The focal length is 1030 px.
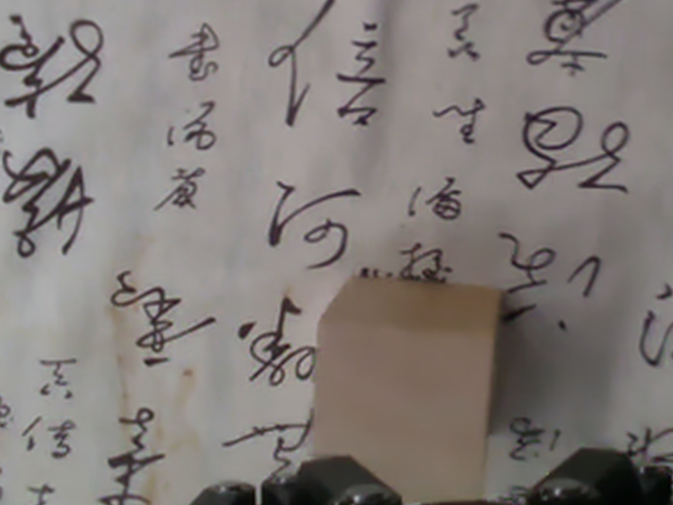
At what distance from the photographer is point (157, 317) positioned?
0.41 metres

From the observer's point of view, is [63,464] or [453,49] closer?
[453,49]

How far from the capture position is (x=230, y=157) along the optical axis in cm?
39.4

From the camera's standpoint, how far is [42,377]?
1.403ft

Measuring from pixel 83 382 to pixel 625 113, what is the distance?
0.760 feet

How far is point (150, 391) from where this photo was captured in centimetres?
42.0

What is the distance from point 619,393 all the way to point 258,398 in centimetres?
13.8

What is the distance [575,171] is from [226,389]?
15.8 centimetres

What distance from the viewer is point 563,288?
38.1 centimetres

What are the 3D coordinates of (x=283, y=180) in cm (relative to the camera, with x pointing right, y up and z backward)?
(-2.0, 2.7, -39.2)

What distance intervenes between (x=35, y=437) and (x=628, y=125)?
0.852 ft

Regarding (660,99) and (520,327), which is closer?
(660,99)

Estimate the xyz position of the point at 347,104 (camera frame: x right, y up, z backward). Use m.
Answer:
(0.004, 0.054, -0.381)

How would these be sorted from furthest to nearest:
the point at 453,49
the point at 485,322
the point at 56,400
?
the point at 56,400
the point at 453,49
the point at 485,322

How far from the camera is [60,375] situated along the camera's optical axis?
426 mm

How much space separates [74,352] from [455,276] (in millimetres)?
151

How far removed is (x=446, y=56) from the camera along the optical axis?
0.37 metres

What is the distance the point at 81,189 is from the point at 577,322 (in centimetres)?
19.3

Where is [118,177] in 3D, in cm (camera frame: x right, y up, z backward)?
(-8.1, 2.8, -40.4)

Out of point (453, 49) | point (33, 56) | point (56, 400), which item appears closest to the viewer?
point (453, 49)

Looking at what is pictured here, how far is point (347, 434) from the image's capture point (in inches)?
13.63

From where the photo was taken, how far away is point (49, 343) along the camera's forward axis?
0.42m

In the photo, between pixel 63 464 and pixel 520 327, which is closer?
pixel 520 327
